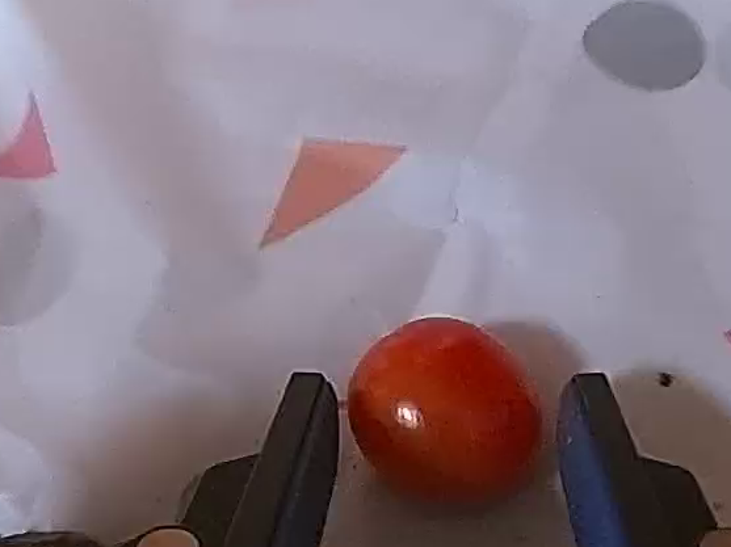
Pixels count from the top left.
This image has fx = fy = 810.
Planning a pinch grasp: is the red tomato narrower than the 56 mm finger gap? Reply YES or NO. -> YES
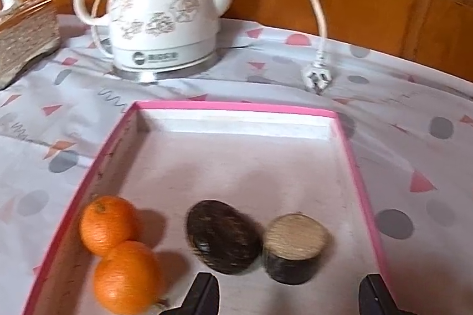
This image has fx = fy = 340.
Planning a pinch grasp: is the dark oval fruit at <224, 238> narrower than the 20 mm finger gap? Reply YES or NO. -> NO
